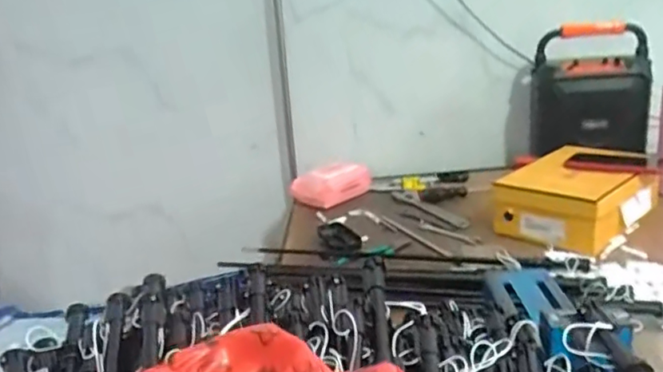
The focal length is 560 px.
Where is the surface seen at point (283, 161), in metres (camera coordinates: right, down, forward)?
(-0.157, -0.079, 1.825)

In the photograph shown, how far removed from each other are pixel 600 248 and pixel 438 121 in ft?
2.523

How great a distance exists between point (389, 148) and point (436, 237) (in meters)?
0.597

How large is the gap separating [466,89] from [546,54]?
31.1 centimetres

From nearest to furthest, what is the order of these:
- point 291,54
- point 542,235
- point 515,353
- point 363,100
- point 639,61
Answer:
point 515,353
point 542,235
point 639,61
point 291,54
point 363,100

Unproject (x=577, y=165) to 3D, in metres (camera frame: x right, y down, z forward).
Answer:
(0.502, -0.042, 1.151)

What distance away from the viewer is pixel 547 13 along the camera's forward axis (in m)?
1.499

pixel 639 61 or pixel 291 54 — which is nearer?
pixel 639 61

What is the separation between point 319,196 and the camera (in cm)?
132.1

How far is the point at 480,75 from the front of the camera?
1.588 meters

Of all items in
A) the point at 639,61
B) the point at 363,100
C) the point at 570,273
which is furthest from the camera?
the point at 363,100

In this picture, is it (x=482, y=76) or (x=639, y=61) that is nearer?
(x=639, y=61)

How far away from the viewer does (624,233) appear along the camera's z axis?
101.6 centimetres

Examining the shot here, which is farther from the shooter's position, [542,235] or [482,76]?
[482,76]

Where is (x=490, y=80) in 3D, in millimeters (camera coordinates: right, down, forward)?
(452, -300, 1597)

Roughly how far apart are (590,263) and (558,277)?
2.82 inches

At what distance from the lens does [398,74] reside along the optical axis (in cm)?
160.6

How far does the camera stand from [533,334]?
22.12 inches

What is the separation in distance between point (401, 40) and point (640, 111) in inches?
24.58

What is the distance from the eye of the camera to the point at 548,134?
51.46 inches

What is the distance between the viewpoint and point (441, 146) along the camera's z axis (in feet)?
5.615

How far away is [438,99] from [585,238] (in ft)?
2.510

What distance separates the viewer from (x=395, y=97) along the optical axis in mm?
1641
